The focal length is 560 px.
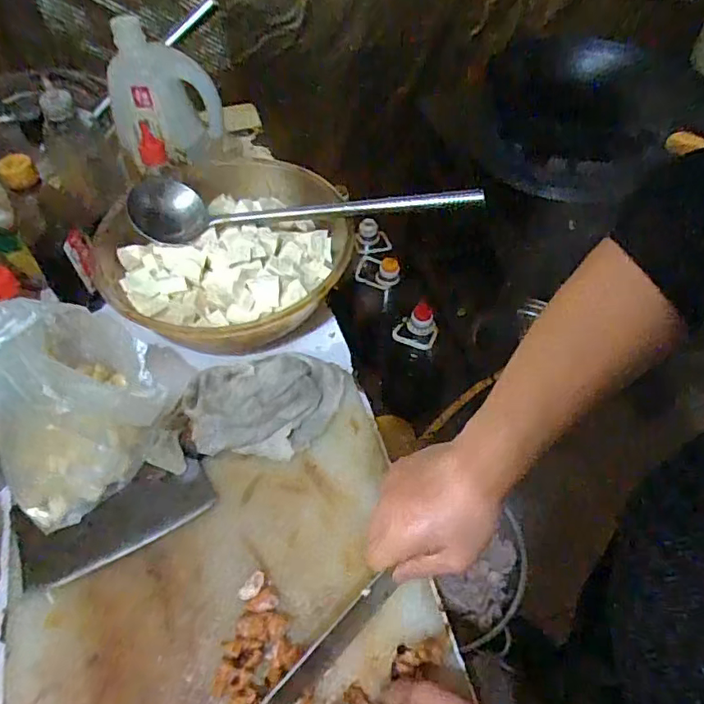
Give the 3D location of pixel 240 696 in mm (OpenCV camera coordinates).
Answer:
(-89, 274, 443)

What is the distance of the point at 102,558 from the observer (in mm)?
510

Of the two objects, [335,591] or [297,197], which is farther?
[297,197]

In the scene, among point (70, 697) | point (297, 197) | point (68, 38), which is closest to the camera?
point (70, 697)

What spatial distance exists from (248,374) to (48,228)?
30.0cm

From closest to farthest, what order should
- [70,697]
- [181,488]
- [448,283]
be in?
[70,697] → [181,488] → [448,283]

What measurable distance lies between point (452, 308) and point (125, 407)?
1218 millimetres

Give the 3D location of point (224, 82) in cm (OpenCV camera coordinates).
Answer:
(-24.5, -51.7, 106.7)

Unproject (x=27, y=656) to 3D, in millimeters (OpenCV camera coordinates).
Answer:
(-275, 259, 472)

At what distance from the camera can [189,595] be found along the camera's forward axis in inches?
19.58

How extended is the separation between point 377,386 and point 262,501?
1.099 metres

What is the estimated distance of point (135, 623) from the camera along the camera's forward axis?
485mm

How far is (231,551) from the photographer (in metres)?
0.516

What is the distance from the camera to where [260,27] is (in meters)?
1.353

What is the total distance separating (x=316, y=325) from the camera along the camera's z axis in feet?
2.315

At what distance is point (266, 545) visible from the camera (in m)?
0.520

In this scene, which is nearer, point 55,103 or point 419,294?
point 55,103

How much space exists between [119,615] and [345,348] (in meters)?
0.365

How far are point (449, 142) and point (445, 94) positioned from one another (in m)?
0.133

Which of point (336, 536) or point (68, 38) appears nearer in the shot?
point (336, 536)

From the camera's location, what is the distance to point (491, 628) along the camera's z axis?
2.809 ft

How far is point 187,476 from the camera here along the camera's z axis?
547 millimetres

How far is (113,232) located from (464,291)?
107.1cm
